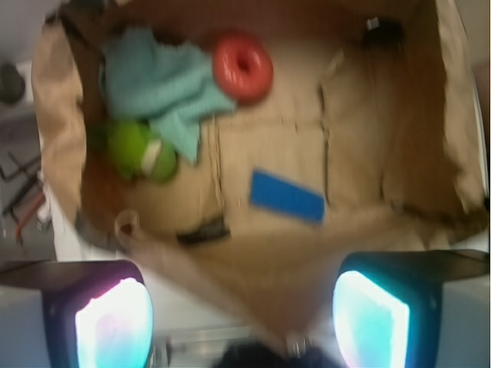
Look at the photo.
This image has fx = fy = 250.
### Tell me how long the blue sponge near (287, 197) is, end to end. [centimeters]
About 7.2 cm

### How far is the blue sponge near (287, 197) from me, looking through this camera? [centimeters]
About 23.5 cm

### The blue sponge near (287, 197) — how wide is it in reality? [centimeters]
About 3.1 cm

